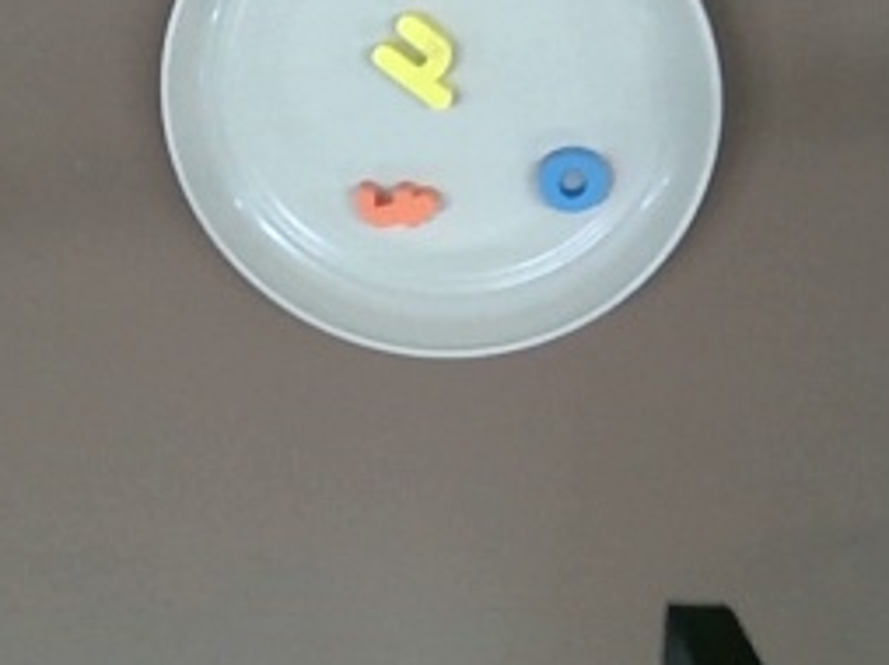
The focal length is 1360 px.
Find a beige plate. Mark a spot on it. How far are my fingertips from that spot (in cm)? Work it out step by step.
Where the fingertips would meet: at (280, 635), depth ≈ 16.4 cm
Beige plate: at (292, 208), depth ≈ 52.3 cm
Forward = object depth − fingertip depth = 52.3 − 16.4 = 35.9 cm
Right of the fingertips ≈ -1.9 cm
Down from the fingertips ≈ -3.4 cm
Total distance = √(forward² + right² + down²) = √(35.9² + (-1.9)² + (-3.4)²) = 36.1 cm
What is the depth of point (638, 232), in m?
0.497
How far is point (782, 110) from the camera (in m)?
0.486
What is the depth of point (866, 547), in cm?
54.8
